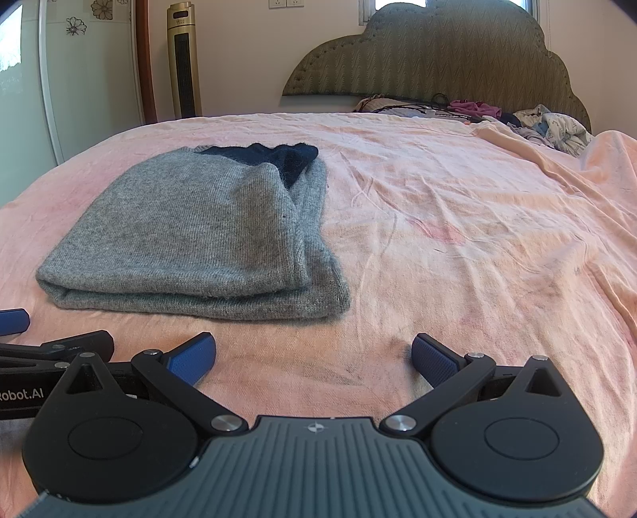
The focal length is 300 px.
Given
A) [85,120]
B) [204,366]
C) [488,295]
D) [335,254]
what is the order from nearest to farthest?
1. [204,366]
2. [488,295]
3. [335,254]
4. [85,120]

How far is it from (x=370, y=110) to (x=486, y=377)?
3.927 ft

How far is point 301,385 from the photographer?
5.02 inches

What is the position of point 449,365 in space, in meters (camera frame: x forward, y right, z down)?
(0.097, 0.049, 0.036)

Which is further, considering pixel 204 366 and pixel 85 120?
pixel 85 120

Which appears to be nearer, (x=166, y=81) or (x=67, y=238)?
(x=67, y=238)

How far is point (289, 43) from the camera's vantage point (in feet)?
3.606

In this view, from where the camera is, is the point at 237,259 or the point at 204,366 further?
the point at 237,259

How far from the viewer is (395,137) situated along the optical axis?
1.497ft

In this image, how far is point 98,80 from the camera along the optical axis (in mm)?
803

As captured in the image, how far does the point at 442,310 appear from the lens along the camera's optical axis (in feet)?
0.524

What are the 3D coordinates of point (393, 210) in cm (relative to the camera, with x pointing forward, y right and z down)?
(25.2, 6.9, -5.1)

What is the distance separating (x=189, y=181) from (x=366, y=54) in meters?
1.338

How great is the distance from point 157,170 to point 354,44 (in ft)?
4.323

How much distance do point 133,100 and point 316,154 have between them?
1.445 meters

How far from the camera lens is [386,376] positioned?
0.130 m

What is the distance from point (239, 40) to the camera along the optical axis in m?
1.073

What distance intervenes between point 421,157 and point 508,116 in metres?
1.191

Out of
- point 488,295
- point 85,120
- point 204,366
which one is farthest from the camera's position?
point 85,120

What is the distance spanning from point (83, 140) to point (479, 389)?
1.300 meters

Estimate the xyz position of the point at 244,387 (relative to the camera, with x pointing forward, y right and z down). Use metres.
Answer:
(0.126, -0.032, 0.054)

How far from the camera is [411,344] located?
0.144 meters

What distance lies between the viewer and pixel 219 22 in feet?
3.293
